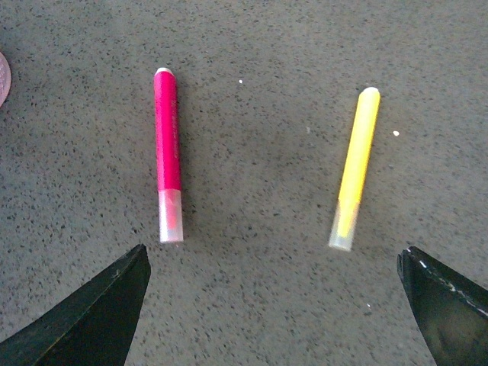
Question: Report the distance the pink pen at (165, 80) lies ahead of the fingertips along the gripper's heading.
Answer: 15.7 centimeters.

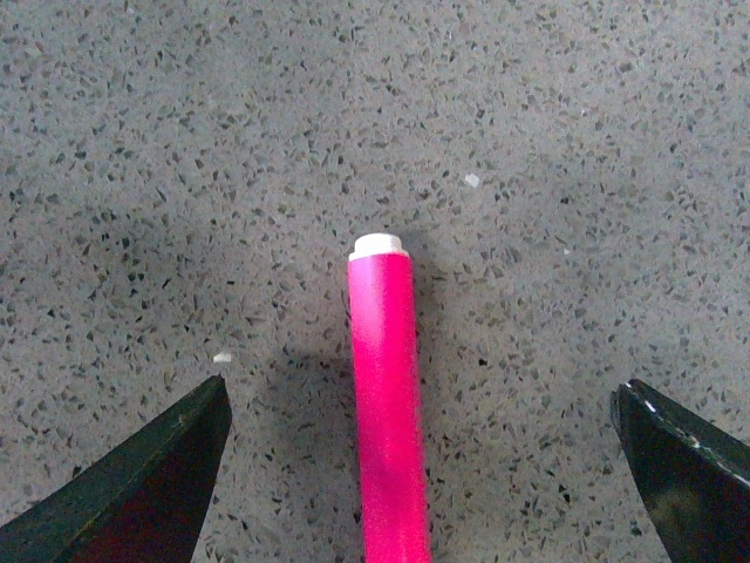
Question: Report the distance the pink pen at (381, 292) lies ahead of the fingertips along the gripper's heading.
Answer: 1.6 centimeters.

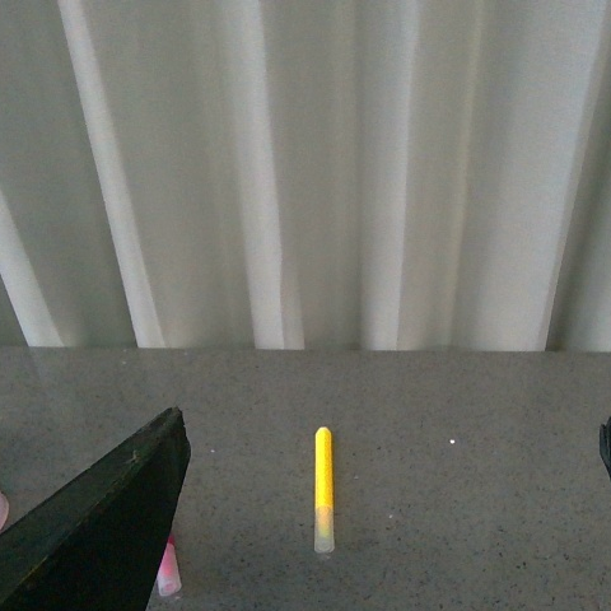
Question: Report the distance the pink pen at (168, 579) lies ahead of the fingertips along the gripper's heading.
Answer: 14.4 centimeters.

